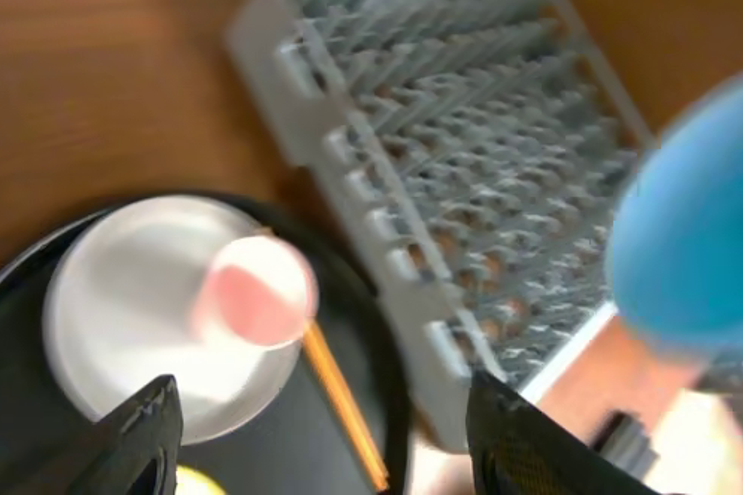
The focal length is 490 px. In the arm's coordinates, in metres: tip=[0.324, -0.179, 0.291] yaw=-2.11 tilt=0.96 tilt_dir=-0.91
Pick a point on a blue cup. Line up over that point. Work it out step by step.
Blue cup: pixel (713, 227)
Where the gripper would land: (127, 426)
Error right in the image ≈ 0.102 m
Error up in the image ≈ 0.046 m
Image right, in the arm's axes = (cos(yaw), sin(yaw)) = (cos(-2.11), sin(-2.11)) = (-0.513, -0.858)
Image up, in the arm's axes = (-sin(yaw), cos(yaw)) = (0.858, -0.513)
Move = error right × image right + error up × image up = 0.102 × (-0.513, -0.858) + 0.046 × (0.858, -0.513) = (-0.013, -0.111) m
Goal = tip + move = (0.324, -0.179) + (-0.013, -0.111) = (0.311, -0.290) m
Distance to move = √((-0.013)² + (-0.111)²) = 0.112 m
Already lined up (within 0.02 m)? 0.112 ≥ 0.02, so no
